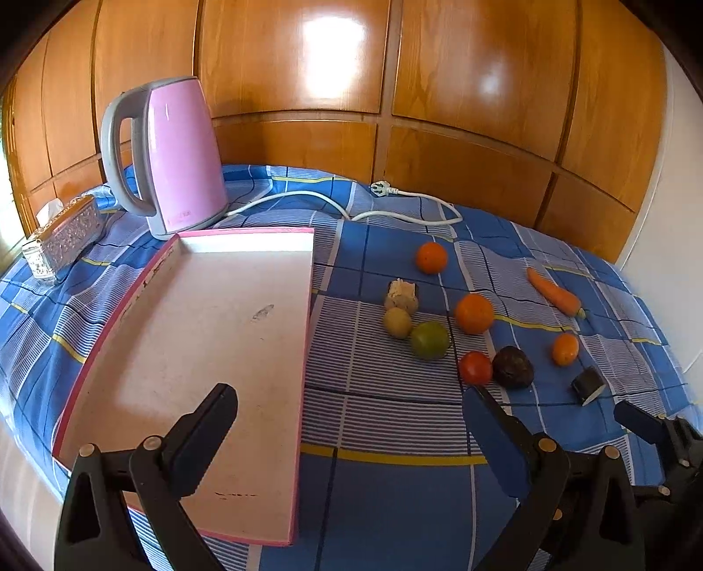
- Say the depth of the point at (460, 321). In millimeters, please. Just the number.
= 244
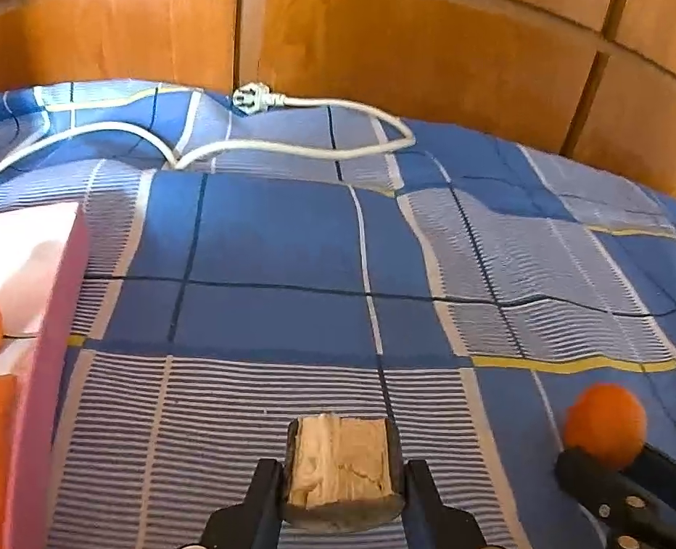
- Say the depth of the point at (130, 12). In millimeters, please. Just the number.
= 346
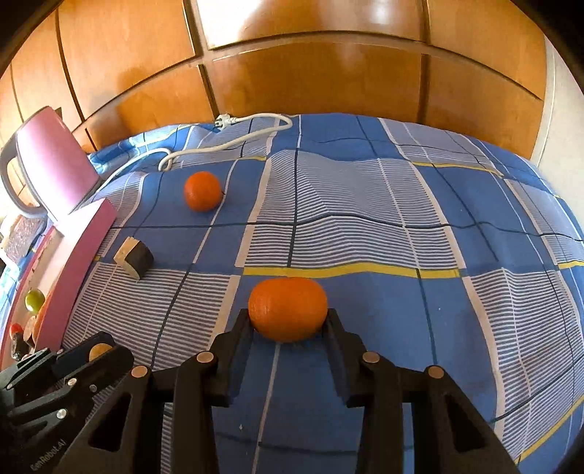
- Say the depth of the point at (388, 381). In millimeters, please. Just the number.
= 62
